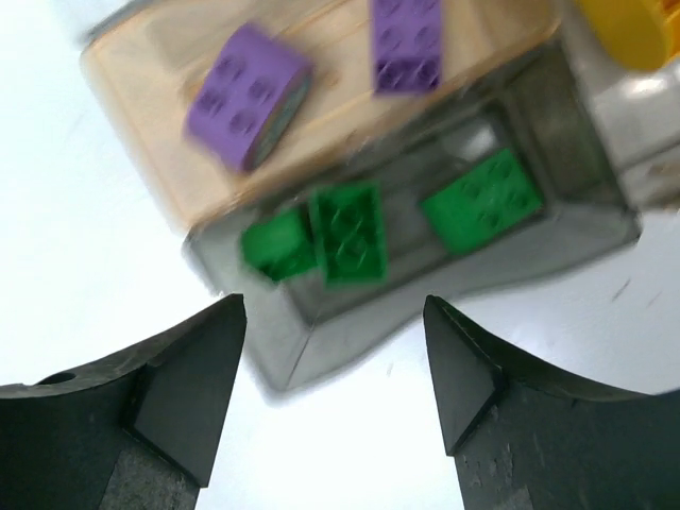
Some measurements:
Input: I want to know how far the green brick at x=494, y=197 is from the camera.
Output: 19.4 centimeters.
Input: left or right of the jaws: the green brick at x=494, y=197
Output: Right.
